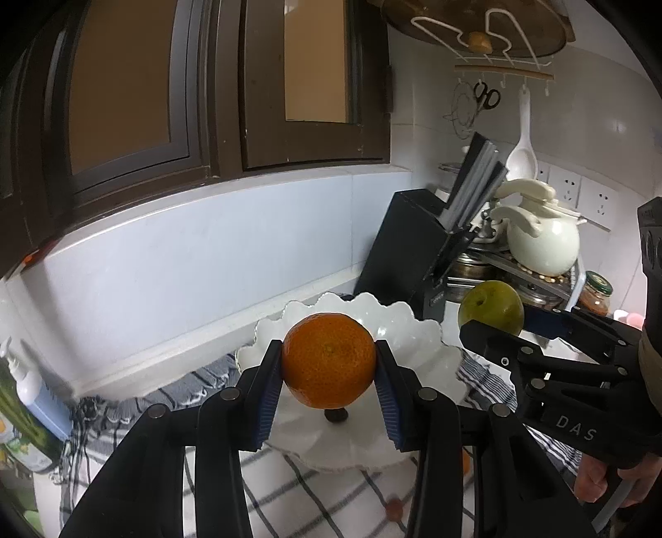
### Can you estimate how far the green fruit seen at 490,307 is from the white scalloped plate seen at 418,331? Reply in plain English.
Straight line: 9.1 inches.

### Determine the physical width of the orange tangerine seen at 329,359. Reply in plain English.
That'd be about 1.7 inches.

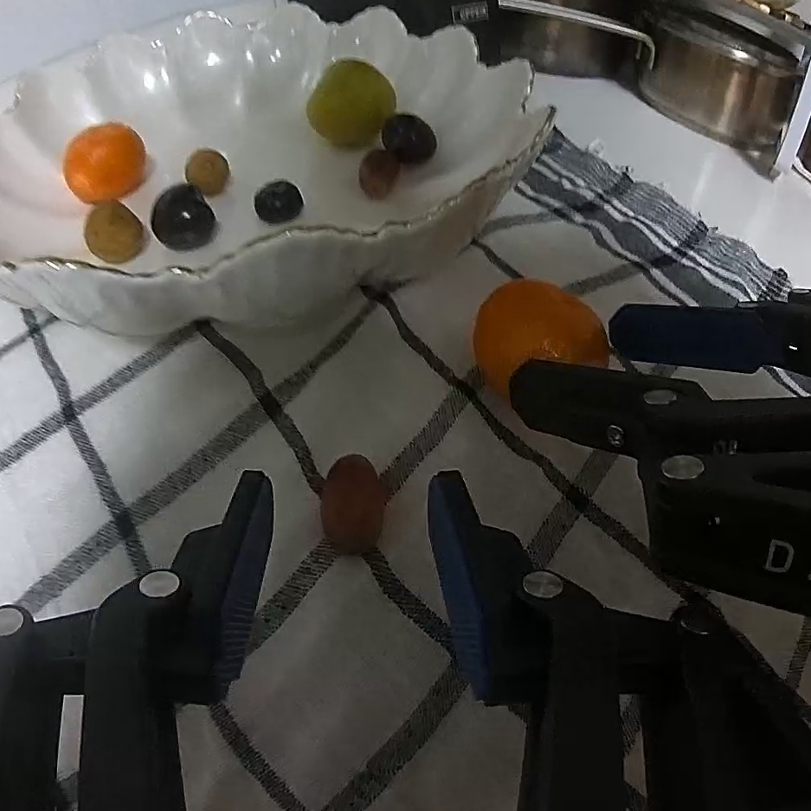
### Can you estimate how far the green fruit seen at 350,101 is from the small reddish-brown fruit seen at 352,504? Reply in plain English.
Straight line: 8.0 inches.

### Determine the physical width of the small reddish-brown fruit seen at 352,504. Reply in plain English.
That'd be about 0.8 inches.

